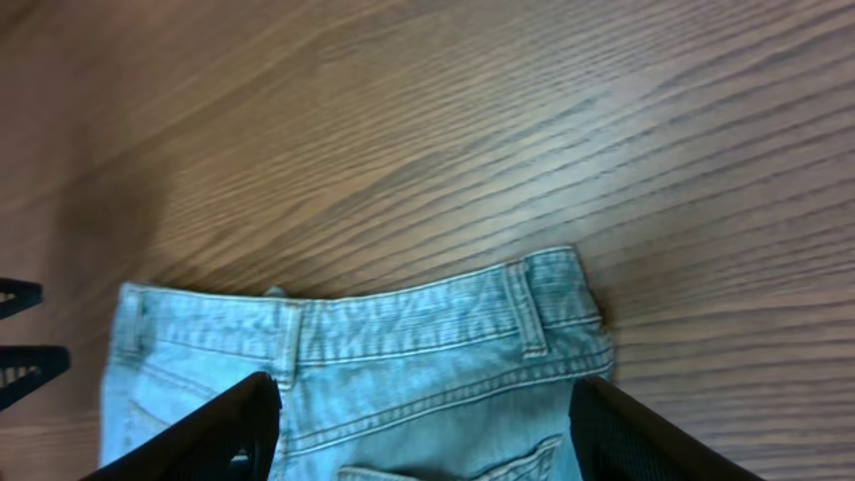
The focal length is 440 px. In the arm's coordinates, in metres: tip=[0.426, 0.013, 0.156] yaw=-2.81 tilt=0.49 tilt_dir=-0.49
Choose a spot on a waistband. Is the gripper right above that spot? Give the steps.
Waistband: at (524, 295)
Spot straight below the gripper: (520, 284)
Offset right in the picture ≈ 0.003 m
Offset up in the picture ≈ -0.005 m
Picture right, in the arm's axes = (cos(yaw), sin(yaw)) = (cos(-2.81), sin(-2.81)) = (-0.946, -0.326)
Picture up, in the arm's axes = (-sin(yaw), cos(yaw)) = (0.326, -0.946)
Move = offset right * picture right + offset up * picture up = 0.003 * (-0.946, -0.326) + (-0.005) * (0.326, -0.946) = (-0.004, 0.004) m
New position = tip + move = (0.426, 0.013) + (-0.004, 0.004) = (0.422, 0.017) m
Length of the move = sqrt((-0.004)^2 + 0.004^2) = 0.006 m
Lined up (within 0.02 m)? 0.006 < 0.02, so yes
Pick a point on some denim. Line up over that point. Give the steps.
Denim: at (425, 373)
Spot straight below the gripper: (520, 284)
Offset right in the picture ≈ -0.052 m
Offset up in the picture ≈ -0.055 m
Picture right, in the arm's axes = (cos(yaw), sin(yaw)) = (cos(-2.81), sin(-2.81)) = (-0.946, -0.326)
Picture up, in the arm's axes = (-sin(yaw), cos(yaw)) = (0.326, -0.946)
Move = offset right * picture right + offset up * picture up = -0.052 * (-0.946, -0.326) + (-0.055) * (0.326, -0.946) = (0.031, 0.069) m
New position = tip + move = (0.426, 0.013) + (0.031, 0.069) = (0.457, 0.082) m
Length of the move = sqrt(0.031^2 + 0.069^2) = 0.076 m
Lined up before the move (within 0.02 m)? 0.076 >= 0.02, so no
